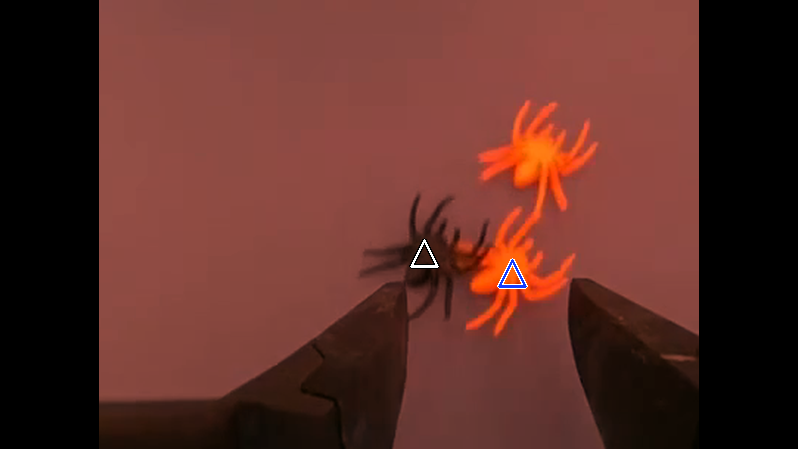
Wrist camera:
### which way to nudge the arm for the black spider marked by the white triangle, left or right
Left

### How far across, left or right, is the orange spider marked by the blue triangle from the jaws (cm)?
Right by 0.9 centimetres

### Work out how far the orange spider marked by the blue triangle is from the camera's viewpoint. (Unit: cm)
Approx. 12.8 centimetres

